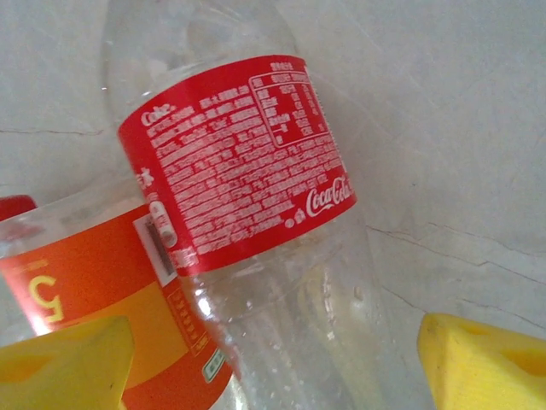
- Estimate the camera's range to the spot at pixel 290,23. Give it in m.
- 0.122 metres
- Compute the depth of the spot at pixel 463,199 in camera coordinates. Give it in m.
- 0.121 metres
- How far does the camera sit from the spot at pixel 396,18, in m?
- 0.114 metres
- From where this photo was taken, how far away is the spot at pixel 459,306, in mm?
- 130 millimetres
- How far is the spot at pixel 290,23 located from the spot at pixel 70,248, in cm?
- 10.6 centimetres
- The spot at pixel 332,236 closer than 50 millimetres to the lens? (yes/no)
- no
